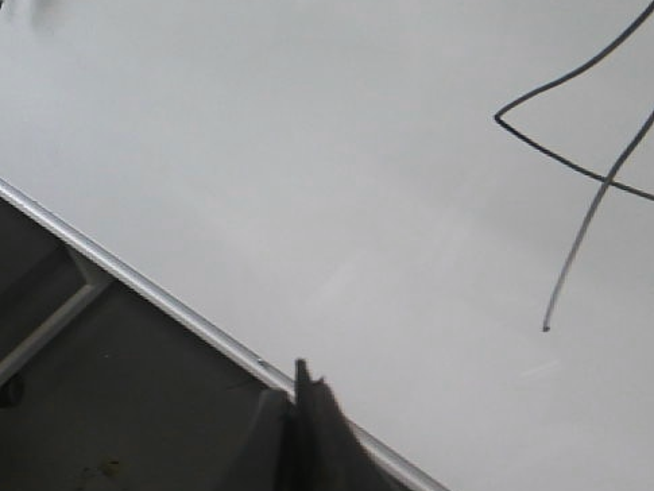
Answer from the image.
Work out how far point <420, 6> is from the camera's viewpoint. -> 35.8 cm
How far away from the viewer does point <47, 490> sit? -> 114.4 cm
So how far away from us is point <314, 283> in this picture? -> 44.8 cm
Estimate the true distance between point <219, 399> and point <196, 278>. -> 76.6 cm
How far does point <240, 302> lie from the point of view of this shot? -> 49.0 cm
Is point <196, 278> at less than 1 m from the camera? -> yes
